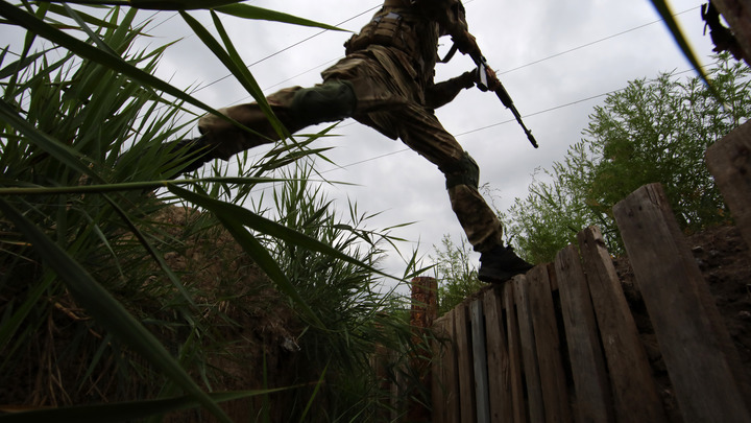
<question>Distance, the camouflage trousers near column 378, row 113 to the assault rifle near column 499, row 91?</question>
<answer>~0.9 m</answer>
<question>I'm wondering whether the assault rifle is less wide than 0.04 m.</question>
<answer>no</answer>
